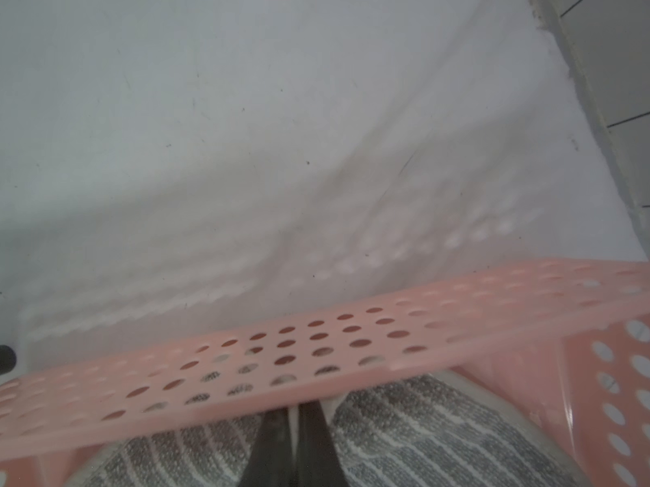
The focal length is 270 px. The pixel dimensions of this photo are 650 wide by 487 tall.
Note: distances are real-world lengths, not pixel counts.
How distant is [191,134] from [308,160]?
6.7cm

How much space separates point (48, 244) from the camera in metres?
0.138

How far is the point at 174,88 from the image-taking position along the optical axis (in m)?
0.144

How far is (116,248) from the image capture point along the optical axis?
0.142m

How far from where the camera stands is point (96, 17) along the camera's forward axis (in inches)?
5.48

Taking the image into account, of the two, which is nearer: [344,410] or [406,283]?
[344,410]

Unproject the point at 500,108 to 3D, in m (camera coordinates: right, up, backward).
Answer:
(0.097, 0.070, -0.164)

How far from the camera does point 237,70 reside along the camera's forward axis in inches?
5.83

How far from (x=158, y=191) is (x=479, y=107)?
0.185m

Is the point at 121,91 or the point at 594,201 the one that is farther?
the point at 594,201

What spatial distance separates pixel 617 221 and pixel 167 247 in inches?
9.96

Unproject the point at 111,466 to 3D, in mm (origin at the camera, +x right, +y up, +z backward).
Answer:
(-107, -104, -125)

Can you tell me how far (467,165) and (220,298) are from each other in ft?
0.508

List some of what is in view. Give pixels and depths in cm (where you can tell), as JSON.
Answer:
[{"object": "basket wall", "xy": [293, 337]}, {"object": "cloth", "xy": [421, 434], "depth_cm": 14.2}]

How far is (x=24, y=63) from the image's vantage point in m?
0.135

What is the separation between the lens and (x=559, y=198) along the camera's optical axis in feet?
0.552

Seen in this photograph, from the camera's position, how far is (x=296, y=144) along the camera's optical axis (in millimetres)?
152
